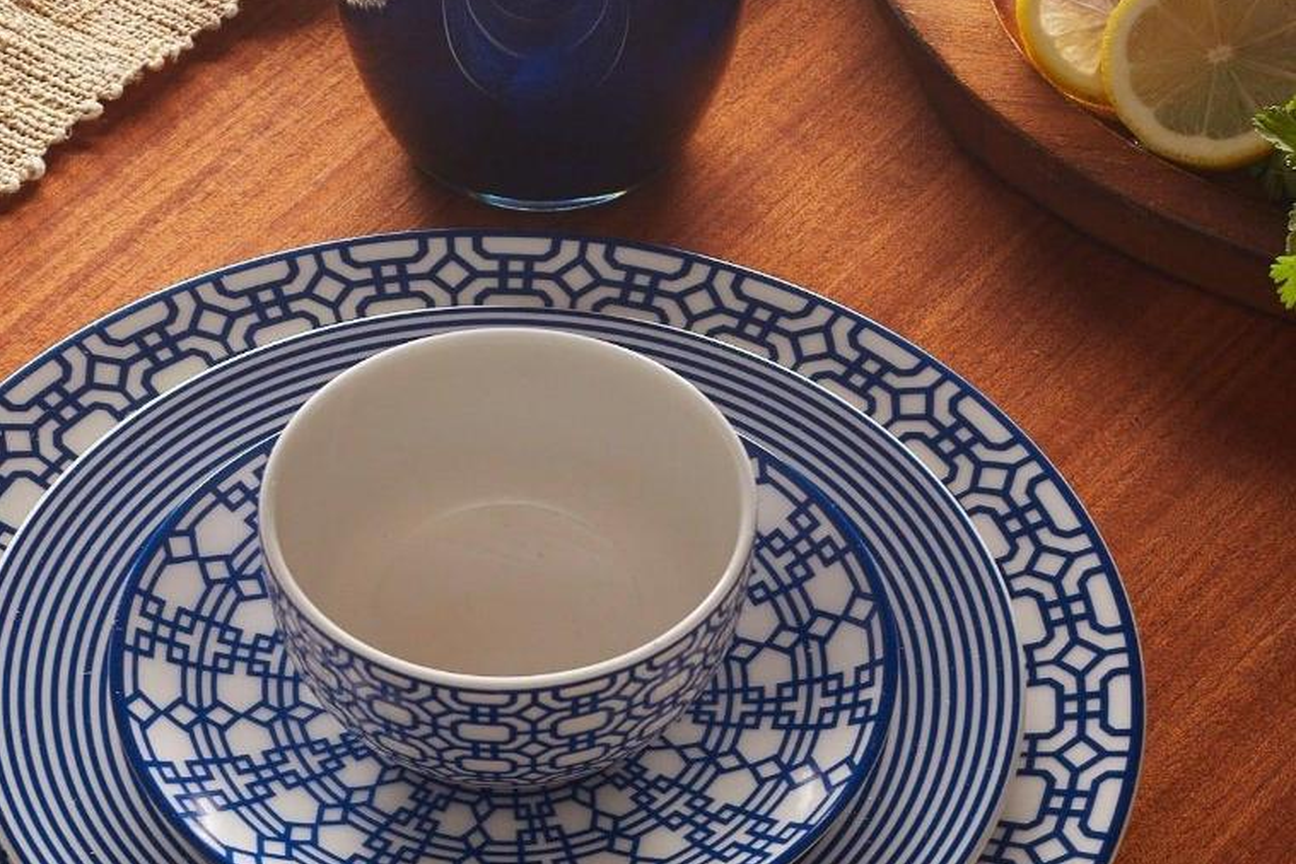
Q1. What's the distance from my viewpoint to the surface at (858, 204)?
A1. 84.8 centimetres.

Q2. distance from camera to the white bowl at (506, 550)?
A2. Approximately 69.7 centimetres.

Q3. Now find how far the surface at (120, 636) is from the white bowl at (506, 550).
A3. Close to 8.6 centimetres.

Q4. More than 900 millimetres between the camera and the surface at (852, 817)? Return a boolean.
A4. false

